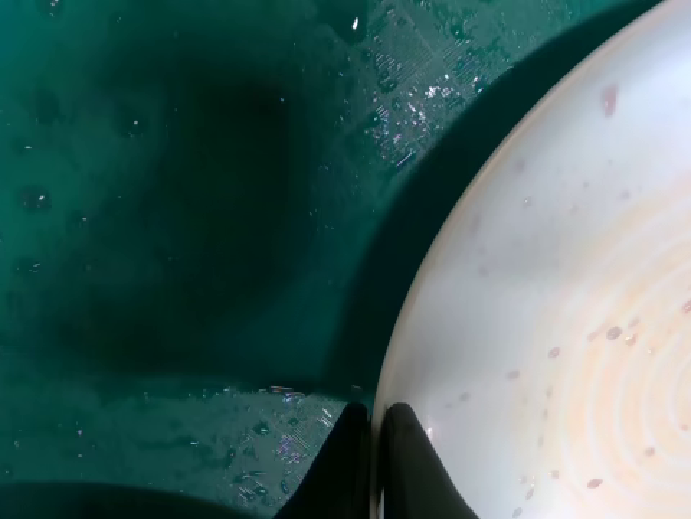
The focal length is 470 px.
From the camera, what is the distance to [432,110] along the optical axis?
0.09 m

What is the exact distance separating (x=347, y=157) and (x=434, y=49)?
0.03 metres

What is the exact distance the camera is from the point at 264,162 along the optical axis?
0.09 meters

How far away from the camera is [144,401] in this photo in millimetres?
101

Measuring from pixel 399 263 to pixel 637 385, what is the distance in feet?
0.22

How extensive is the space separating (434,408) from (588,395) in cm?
3.7

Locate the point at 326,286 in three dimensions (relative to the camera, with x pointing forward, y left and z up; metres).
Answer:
(0.098, 0.004, -0.006)

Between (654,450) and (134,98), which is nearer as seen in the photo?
(134,98)

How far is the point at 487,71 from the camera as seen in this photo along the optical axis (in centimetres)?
8.9

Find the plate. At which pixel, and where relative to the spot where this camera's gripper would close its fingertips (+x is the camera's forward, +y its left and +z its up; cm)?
(634,289), offset (0.6, -5.9, 2.7)

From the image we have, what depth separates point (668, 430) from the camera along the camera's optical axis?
111 millimetres

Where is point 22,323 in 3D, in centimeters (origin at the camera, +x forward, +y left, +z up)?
(9.5, 6.3, -1.3)

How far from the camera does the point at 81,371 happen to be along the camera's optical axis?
9.8 cm

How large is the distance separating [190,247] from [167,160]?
17mm

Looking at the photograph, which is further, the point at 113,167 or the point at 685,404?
the point at 685,404

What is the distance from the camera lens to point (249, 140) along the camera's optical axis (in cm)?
8.9

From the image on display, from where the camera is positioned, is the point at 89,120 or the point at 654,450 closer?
the point at 89,120

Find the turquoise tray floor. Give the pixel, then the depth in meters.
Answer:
(130, 216), 0.091 meters

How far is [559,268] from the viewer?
3.85 inches
